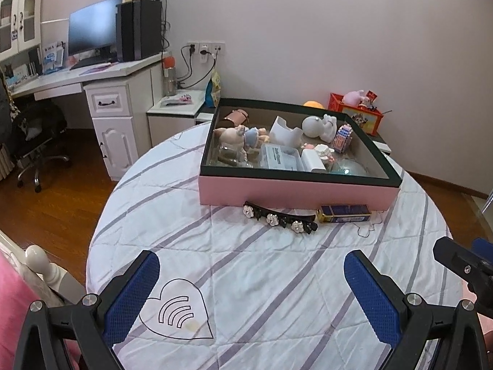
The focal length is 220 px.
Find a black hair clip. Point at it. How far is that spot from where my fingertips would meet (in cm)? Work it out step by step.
Where the fingertips would meet: at (249, 245), depth ≈ 13.1 cm
Black hair clip: at (300, 224), depth ≈ 25.4 cm
Ahead = object depth - fingertip depth = 25.4 - 13.1 = 12.3 cm
Right of the fingertips ≈ 6.0 cm
Down from the fingertips ≈ 0.9 cm
Distance = √(ahead² + right² + down²) = √(12.3² + 6.0² + 0.9²) = 13.7 cm
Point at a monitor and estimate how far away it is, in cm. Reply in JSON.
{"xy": [101, 25], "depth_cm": 91.7}
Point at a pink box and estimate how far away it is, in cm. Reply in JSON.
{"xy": [223, 185], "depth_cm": 25.9}
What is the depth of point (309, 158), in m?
0.306
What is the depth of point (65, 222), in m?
0.983
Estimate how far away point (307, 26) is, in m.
1.072
